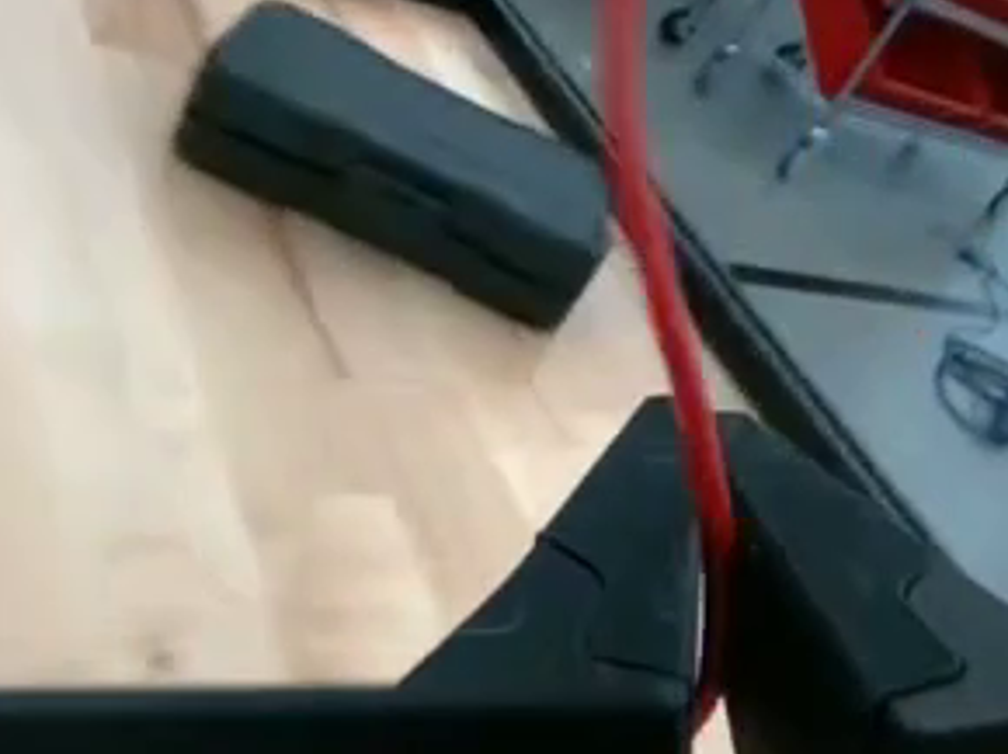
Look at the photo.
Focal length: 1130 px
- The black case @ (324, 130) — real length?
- I'd guess 152 mm.
